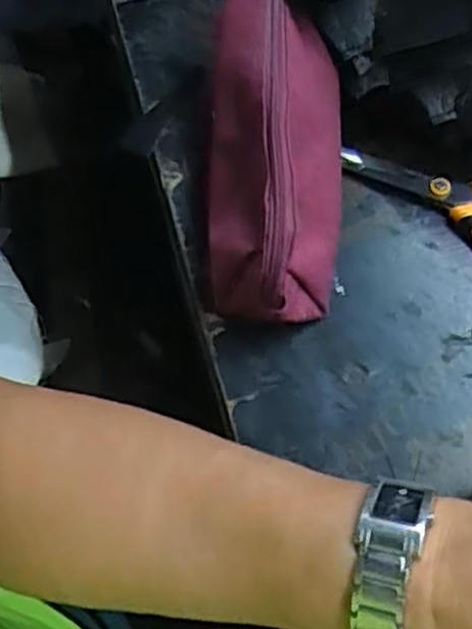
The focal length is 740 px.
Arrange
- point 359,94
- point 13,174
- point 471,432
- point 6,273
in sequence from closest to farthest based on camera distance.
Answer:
point 471,432
point 359,94
point 6,273
point 13,174

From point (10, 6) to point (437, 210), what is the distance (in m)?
0.598

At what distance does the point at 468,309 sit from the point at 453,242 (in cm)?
4.2

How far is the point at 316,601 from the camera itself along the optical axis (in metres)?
0.250

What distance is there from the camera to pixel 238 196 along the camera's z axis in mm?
378

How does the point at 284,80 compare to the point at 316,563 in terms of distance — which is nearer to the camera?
the point at 316,563

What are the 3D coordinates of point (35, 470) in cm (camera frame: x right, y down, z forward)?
(-7.4, 5.7, 28.5)

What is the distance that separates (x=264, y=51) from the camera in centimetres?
38.1

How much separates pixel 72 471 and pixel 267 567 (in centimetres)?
8.0

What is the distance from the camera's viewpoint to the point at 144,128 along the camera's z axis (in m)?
0.461

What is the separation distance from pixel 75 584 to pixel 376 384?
0.167 m

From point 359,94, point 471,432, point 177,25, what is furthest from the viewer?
point 177,25

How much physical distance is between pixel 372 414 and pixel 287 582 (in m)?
0.126

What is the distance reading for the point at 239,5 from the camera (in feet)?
1.347

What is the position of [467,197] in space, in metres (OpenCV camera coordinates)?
(0.130, -0.066, 0.407)

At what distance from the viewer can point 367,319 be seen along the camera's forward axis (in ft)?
1.281

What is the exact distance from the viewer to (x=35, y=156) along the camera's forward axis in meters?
0.749

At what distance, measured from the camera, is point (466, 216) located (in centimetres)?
40.1

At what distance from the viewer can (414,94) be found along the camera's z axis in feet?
1.293

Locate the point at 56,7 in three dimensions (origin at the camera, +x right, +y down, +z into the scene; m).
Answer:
(-0.190, -0.326, 0.771)

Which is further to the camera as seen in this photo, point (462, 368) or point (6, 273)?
point (6, 273)

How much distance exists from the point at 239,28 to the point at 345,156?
95 mm
